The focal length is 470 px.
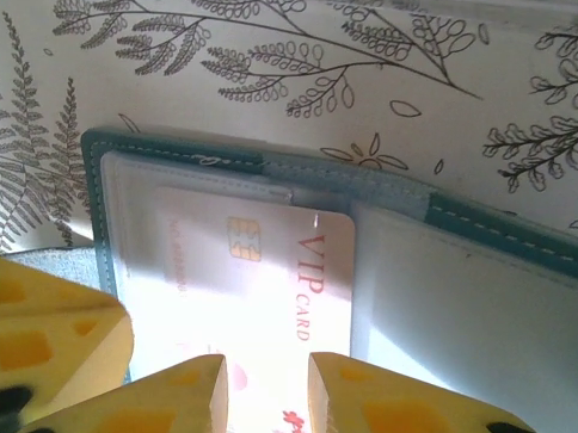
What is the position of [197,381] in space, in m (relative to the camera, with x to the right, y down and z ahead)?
(-0.015, 0.027, 0.078)

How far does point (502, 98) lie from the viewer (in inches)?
3.61

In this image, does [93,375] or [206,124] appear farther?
[206,124]

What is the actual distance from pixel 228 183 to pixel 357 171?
32mm

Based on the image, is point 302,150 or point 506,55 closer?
point 506,55

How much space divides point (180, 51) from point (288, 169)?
0.131 ft

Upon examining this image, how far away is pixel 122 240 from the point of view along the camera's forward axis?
13.8cm

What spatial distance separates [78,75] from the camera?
12.8 centimetres

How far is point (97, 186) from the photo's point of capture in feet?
0.442

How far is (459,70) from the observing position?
9.2 cm

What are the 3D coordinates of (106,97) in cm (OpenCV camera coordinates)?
(-5.1, -3.4, 12.7)

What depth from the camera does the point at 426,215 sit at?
0.102 metres

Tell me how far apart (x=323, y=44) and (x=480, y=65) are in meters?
0.032

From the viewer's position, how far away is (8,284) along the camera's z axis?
0.348 ft

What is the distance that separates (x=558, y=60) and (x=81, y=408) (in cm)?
10.0

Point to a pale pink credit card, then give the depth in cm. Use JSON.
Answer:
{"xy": [259, 257], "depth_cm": 11.8}

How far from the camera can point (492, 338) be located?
10.5 cm
